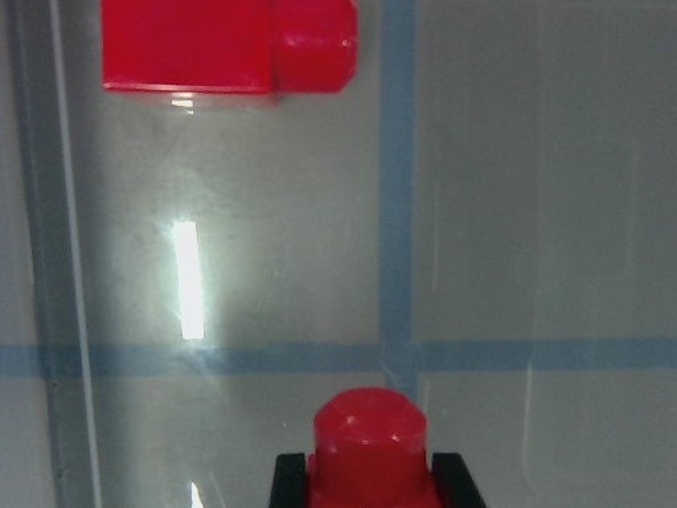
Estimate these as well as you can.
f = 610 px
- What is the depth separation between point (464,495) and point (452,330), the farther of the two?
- Along the optical axis, point (452,330) is offset behind point (464,495) by 57 millimeters.
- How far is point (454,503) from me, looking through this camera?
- The camera depth at point (454,503) is 123 millimeters.
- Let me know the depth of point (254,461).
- The estimated depth of point (254,461) from the camera is 185 millimeters.
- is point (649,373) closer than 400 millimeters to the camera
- yes
